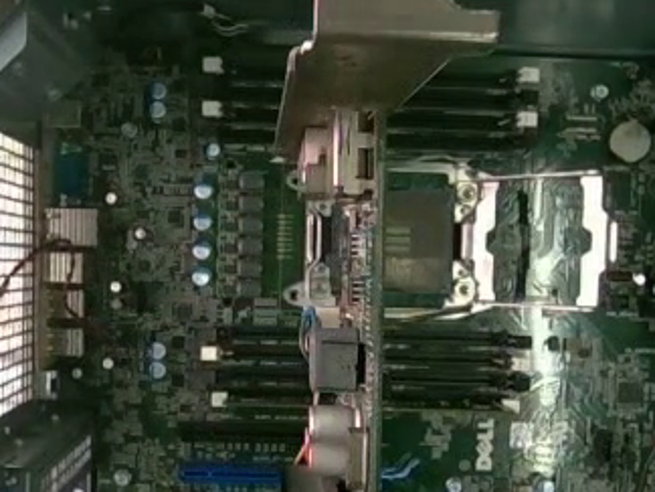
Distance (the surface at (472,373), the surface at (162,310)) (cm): 15.4
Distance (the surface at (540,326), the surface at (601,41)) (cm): 13.5
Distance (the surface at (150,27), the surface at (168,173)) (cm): 6.9
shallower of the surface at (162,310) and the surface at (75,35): surface at (75,35)
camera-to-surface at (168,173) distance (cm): 38.7
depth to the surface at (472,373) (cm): 38.9
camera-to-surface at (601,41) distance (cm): 37.5
